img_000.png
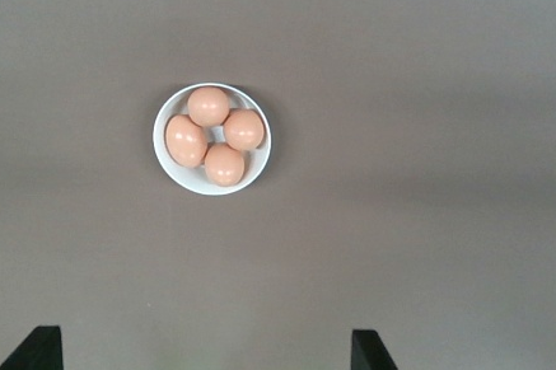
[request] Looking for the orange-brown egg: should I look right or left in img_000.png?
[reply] Left
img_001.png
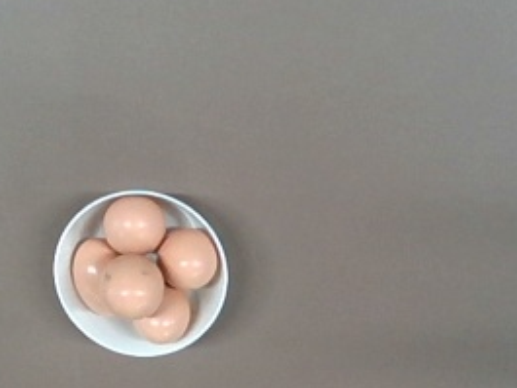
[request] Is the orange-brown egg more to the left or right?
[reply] Left
